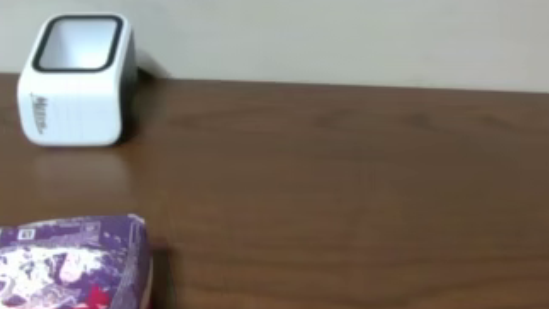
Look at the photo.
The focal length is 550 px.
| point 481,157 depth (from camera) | 470 mm. |
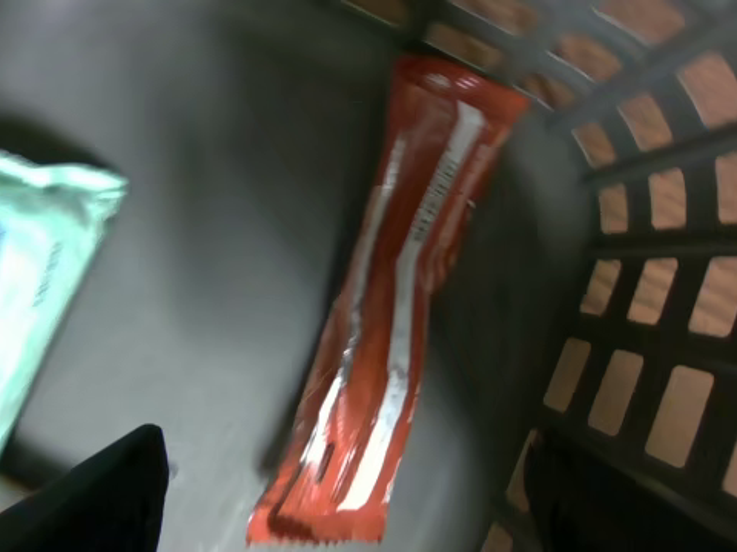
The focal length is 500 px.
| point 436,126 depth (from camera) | 185 mm. |
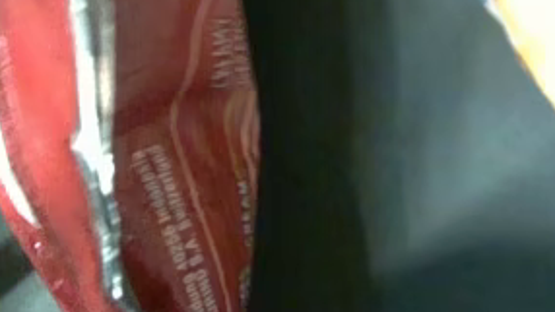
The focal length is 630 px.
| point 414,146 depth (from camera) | 86 mm. |
